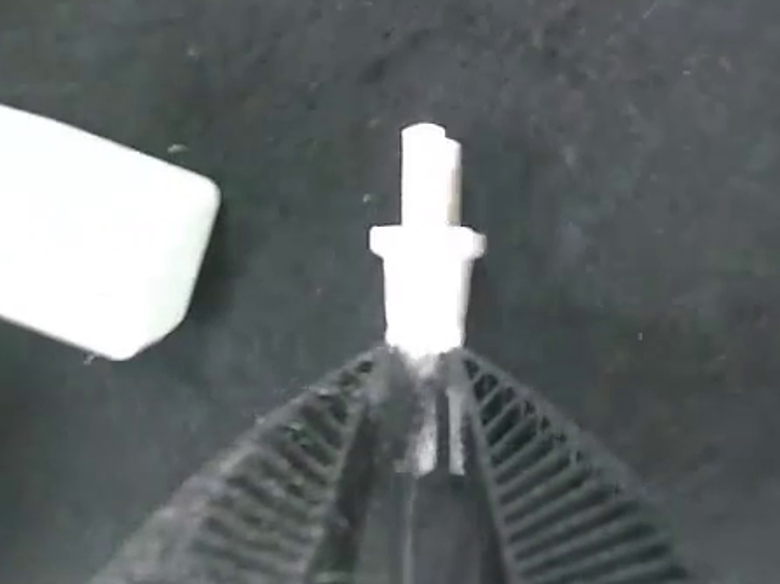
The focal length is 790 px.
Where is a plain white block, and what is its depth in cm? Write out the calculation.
Pixel: (53, 229)
Edges: (8, 320), (79, 130)
Apparent size = sqrt((79 - 8)^2 + (320 - 130)^2) = 203 px
Physical size: about 3.3 cm
Depth = focal length * physical size / apparent size = 790 * 3.3 / 203 = 12.8 cm
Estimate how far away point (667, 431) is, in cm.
15.2
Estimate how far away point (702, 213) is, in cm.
14.4
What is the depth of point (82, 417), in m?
0.150
